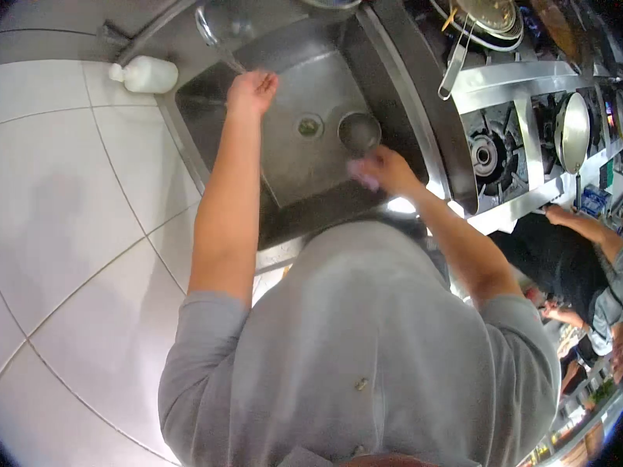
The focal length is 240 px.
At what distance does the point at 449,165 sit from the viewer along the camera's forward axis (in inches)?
19.87

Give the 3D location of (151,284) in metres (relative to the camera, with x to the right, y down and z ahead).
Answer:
(-0.276, 0.091, 0.341)

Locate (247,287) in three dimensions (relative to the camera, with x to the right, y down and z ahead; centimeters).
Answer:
(-9.3, 8.0, 33.9)

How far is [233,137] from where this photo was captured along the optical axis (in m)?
0.370

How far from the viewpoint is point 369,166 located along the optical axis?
1.658 feet

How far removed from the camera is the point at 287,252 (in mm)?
645

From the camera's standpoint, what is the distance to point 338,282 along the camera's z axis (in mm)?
289

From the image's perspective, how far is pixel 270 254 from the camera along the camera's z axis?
651 millimetres

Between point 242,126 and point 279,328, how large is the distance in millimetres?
335

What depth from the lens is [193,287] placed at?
0.979ft

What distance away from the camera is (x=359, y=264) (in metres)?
0.313

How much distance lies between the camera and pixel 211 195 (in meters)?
0.341

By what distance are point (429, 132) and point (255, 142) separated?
1.305 ft

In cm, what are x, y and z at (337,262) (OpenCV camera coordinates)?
(3.6, 4.0, 33.1)
